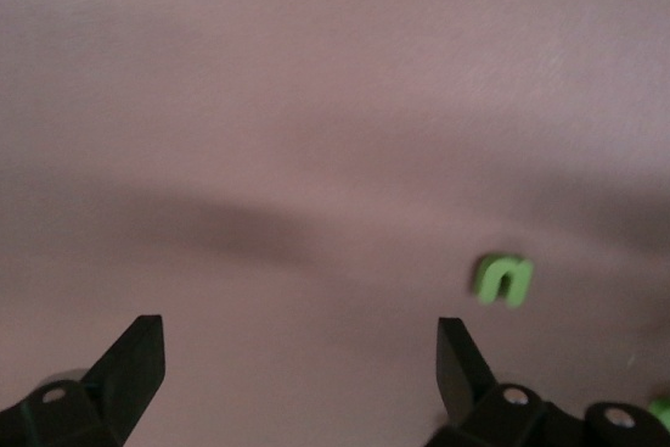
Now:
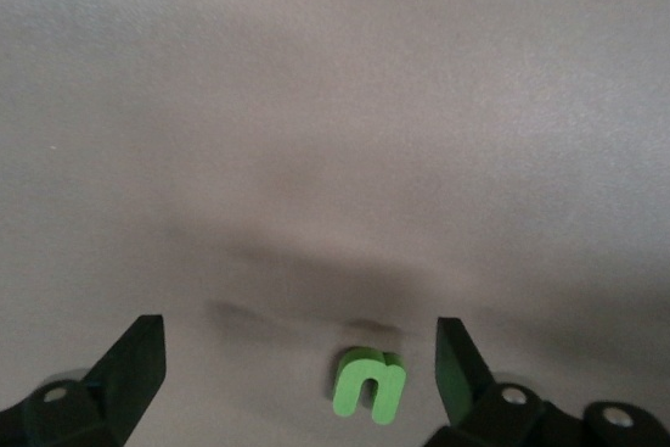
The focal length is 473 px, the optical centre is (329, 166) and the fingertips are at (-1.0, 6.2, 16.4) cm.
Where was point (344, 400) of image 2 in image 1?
[487, 292]
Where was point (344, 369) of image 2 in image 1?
[487, 269]
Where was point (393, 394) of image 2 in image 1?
[523, 282]
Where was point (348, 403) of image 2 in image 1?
[489, 295]
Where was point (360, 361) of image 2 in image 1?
[498, 261]
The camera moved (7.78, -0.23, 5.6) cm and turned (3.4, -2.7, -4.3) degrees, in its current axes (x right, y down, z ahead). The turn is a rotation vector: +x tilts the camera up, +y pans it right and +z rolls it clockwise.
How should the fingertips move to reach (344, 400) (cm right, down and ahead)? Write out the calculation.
Match in image 1: (487, 292)
Lens distortion: small
Corrected for the turn = (487, 292) rotated by (-3.4, 2.7, 4.3) degrees = (504, 338)
Disparity in x = 504 - 344 = 160 px
Pixels from centre = 504 - 329 = 175 px
Depth = (focal length × move right - pixels from centre × move ahead) / disparity = (473 × 7.78 - 175 × 5.6) / 160 = (3679.94 - 980) / 160 = 2699.94 / 160 = 16.9 cm
Right of the camera = (x - centre x) × depth / focal length = (344 - 329) × 16.9 / 473 = 0.5 cm
Down from the camera = (y - centre y) × depth / focal length = (400 - 166) × 16.9 / 473 = 8.4 cm
From the fingertips = (right, down, depth) - fingertips = (0.5, 8.4, 16.9) - (-1.0, 6.2, 16.4) = (1.5, 2.2, 0.5) cm
Between the fingers? no
